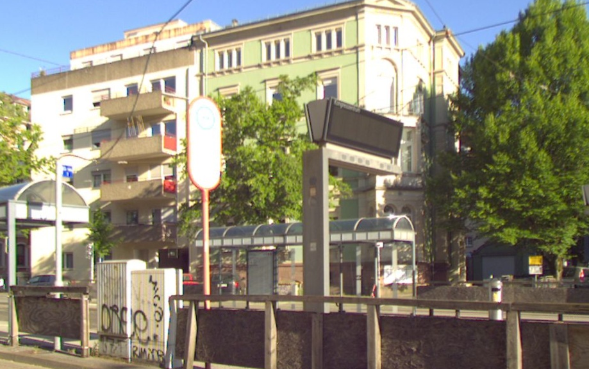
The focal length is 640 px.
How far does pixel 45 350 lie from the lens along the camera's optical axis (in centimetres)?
1036

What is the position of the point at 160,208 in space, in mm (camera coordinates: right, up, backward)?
(-8831, -1583, -41916)

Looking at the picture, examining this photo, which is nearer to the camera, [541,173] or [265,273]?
[265,273]

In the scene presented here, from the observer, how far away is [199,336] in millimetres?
8171

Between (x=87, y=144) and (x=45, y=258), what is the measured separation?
8738 mm

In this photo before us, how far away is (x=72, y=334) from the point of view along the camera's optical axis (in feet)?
32.0

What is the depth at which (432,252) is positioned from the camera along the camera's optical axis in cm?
4028

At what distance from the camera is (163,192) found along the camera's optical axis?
132 ft

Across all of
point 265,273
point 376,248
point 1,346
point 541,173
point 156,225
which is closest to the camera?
point 1,346

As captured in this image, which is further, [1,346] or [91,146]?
[91,146]

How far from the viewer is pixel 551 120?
96.3 feet

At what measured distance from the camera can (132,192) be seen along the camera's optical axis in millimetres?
41136

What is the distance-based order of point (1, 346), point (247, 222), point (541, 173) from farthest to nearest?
point (247, 222) > point (541, 173) > point (1, 346)

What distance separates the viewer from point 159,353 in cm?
846

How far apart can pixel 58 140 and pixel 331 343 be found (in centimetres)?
4397

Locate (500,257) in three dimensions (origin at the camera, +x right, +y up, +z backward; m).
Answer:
(16.13, -5.57, -50.38)

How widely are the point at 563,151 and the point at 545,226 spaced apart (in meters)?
5.49

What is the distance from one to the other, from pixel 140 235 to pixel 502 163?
2249 centimetres

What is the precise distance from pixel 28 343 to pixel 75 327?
2.74 m

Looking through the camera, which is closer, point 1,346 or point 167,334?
point 167,334

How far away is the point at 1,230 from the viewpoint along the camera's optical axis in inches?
552

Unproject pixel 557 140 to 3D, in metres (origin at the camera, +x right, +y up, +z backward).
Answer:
(11.94, 1.90, -30.02)

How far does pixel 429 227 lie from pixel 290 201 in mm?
13113
